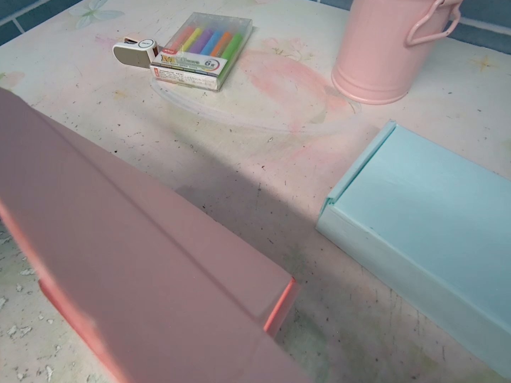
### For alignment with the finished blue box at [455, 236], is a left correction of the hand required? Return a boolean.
False

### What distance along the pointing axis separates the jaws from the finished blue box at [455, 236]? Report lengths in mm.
In the gripper's forward direction, the gap from the tips to the finished blue box at [455, 236] measures 74 mm.

